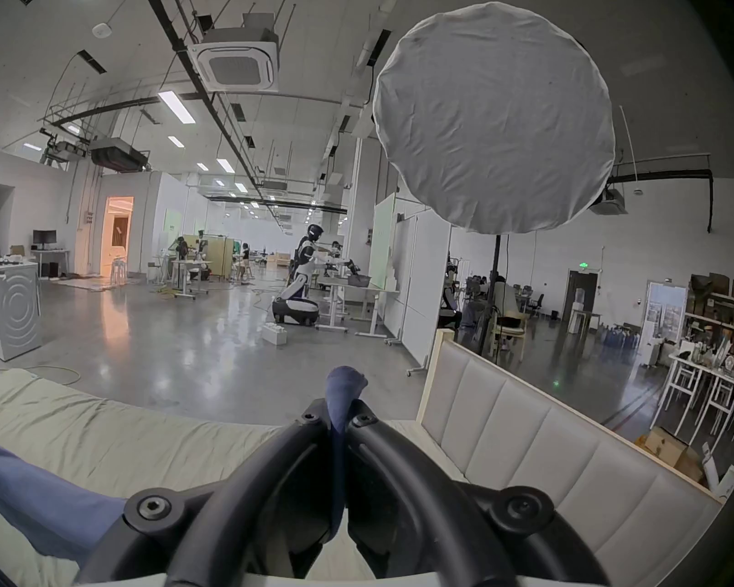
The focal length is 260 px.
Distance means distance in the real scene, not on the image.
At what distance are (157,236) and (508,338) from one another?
809.3 cm

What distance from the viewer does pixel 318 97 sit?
4.811 meters

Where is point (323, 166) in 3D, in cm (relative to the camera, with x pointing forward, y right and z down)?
(689.3, -119.9, -370.1)

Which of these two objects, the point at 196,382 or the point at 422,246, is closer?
the point at 196,382

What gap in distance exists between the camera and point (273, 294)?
5.815 m

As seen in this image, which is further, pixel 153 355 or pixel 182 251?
pixel 182 251

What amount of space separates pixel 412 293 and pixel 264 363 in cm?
194.2

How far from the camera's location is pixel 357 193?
5.659m

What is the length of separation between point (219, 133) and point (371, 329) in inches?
246.09

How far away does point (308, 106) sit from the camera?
5110mm

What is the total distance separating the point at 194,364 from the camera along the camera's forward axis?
6.569 feet

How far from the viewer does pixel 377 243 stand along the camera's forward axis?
4.285 m

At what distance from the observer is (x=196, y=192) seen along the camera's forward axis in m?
5.897

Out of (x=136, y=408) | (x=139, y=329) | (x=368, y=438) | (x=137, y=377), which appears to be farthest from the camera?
(x=139, y=329)

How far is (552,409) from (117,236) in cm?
835.9

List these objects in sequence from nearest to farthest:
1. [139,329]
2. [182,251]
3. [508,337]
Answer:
[139,329]
[508,337]
[182,251]

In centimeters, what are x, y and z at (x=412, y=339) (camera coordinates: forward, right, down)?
(308.1, 55.6, 54.9)

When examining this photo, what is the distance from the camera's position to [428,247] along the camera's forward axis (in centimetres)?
287.9

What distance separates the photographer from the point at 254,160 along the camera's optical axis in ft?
21.684

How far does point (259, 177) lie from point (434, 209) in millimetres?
7387

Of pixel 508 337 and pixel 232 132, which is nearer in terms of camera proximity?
pixel 508 337

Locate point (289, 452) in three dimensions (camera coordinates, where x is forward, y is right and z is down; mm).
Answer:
(69, -23, 50)

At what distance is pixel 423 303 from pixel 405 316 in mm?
559
